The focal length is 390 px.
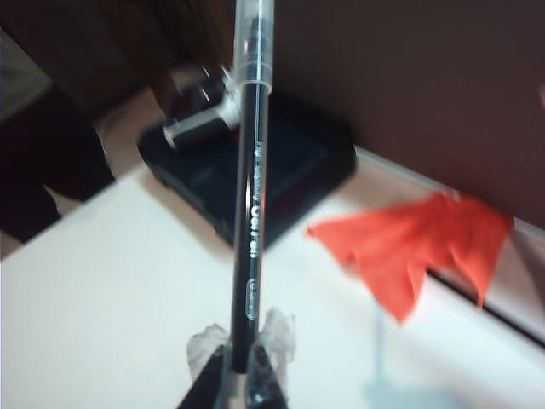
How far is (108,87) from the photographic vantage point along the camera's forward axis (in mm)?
2751

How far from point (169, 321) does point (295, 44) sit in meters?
0.477

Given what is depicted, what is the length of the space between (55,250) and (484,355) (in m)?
0.740

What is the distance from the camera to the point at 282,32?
0.639 metres

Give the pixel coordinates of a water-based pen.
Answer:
[249,182]

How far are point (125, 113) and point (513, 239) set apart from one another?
277.1cm

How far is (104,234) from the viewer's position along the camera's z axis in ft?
2.477

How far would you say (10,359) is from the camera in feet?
1.990

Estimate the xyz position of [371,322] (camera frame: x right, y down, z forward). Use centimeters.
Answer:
(12.3, 15.6, 50.8)

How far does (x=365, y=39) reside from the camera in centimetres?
50.8

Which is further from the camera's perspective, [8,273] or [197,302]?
[8,273]

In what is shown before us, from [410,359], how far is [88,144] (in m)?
1.102

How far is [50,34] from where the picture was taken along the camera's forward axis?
2.371 meters

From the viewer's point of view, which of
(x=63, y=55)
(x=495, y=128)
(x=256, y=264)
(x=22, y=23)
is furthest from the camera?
(x=63, y=55)

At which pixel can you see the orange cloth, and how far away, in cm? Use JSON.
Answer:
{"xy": [419, 247], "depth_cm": 54.0}

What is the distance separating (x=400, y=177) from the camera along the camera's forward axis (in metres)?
0.666

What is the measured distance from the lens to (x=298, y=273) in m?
0.587

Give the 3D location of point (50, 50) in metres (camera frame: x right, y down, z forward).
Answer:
(-1.404, -0.944, 2.406)

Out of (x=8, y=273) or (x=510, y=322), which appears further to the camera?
(x=8, y=273)
